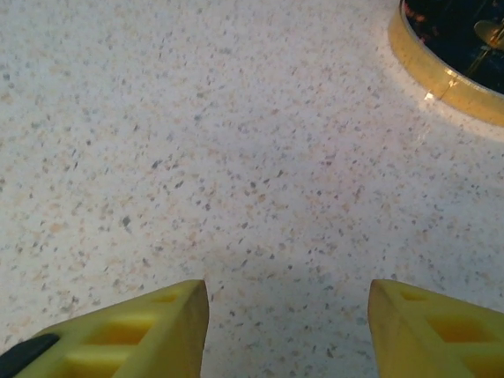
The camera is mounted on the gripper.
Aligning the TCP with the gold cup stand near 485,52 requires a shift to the right.
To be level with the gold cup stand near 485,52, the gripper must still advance 0.185m.
